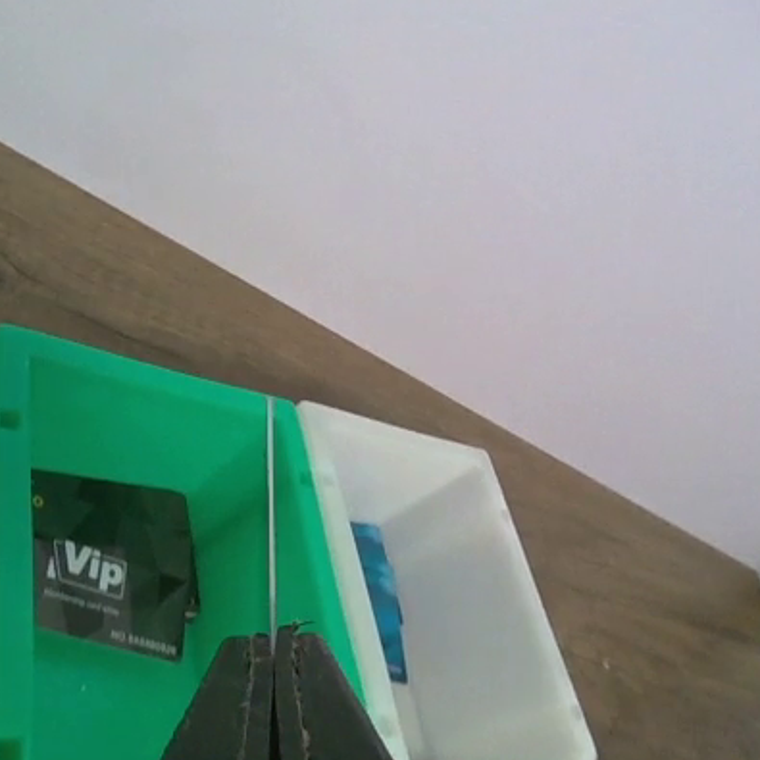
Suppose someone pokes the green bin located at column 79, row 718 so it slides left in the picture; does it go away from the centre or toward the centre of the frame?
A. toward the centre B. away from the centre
B
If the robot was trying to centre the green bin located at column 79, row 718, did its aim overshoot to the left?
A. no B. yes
A
